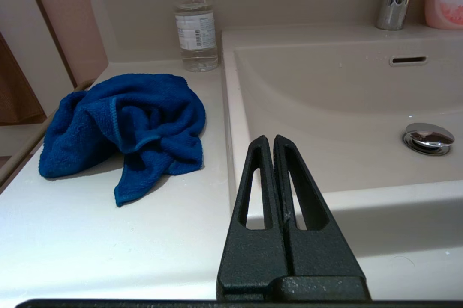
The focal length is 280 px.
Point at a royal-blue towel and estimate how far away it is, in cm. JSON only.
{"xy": [127, 128], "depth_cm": 25.4}
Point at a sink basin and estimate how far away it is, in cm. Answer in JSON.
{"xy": [335, 99], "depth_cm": 47.3}
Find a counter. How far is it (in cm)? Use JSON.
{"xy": [78, 239], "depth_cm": 21.1}
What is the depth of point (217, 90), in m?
0.43
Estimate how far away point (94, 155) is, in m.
0.26
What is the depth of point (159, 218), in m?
0.23
